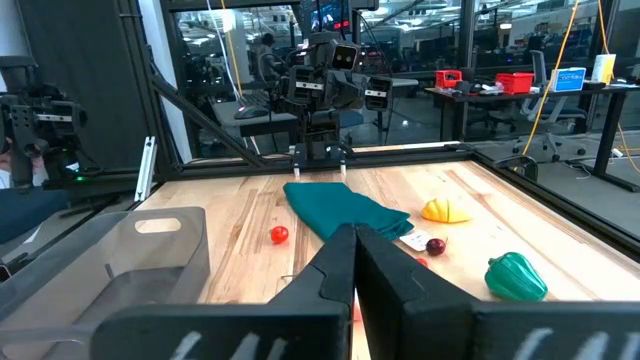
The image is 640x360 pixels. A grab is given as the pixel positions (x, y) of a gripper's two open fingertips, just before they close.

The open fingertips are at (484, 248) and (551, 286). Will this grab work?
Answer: No

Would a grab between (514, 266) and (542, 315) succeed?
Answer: Yes

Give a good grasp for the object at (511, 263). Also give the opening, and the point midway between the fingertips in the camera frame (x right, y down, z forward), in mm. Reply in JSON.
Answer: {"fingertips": [[473, 271], [558, 305]], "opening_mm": 80, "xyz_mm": [192, 110, 331]}

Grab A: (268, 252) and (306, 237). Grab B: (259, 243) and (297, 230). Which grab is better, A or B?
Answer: B

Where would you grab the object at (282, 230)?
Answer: [[265, 238], [293, 240]]

